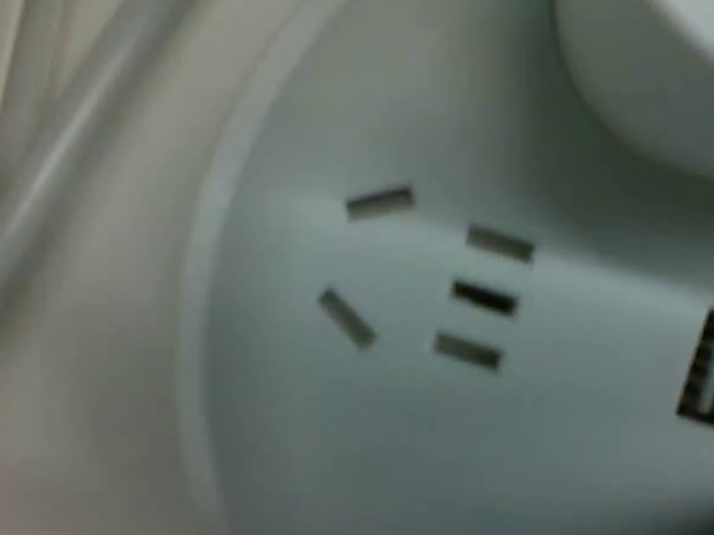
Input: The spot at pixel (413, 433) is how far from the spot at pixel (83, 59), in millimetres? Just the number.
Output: 68
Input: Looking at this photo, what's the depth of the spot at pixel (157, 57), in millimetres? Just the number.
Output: 149
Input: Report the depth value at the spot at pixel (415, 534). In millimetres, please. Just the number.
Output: 123
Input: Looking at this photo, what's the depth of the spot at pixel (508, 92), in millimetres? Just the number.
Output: 120
